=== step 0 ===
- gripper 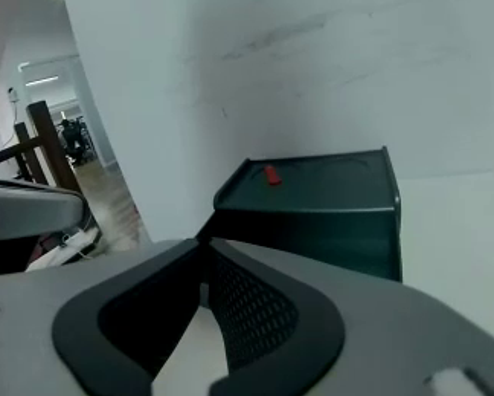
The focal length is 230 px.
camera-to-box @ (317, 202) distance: 296 millimetres
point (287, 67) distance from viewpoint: 347 millimetres
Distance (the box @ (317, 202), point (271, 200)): 62 millimetres
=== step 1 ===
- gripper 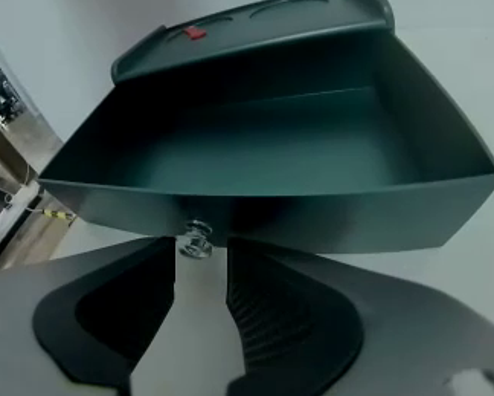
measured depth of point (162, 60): 171 millimetres
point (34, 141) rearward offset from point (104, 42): 1861 millimetres
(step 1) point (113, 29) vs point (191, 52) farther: point (113, 29)
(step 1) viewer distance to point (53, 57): 338 millimetres
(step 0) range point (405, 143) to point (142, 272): 408 millimetres
